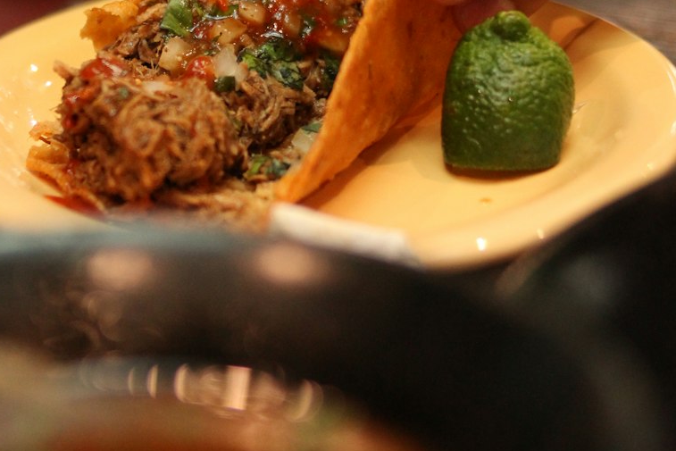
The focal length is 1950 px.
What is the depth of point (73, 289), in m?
0.323
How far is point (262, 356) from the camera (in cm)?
31.9
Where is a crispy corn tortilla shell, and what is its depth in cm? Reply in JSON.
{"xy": [365, 70], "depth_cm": 47.2}
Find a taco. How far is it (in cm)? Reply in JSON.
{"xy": [241, 86], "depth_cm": 47.4}
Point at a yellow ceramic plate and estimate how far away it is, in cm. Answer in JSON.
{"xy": [376, 186], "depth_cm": 46.8}
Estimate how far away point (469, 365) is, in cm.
30.2
